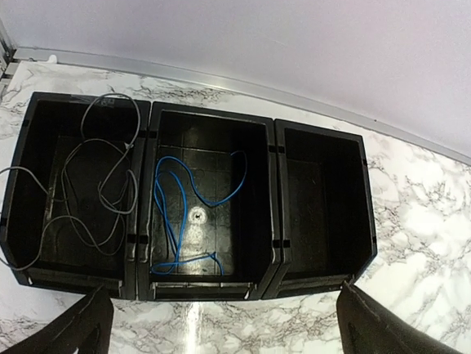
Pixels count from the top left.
Determine whether the black divided tray located at (301,255) is positioned to the right of the gripper in the frame.
yep

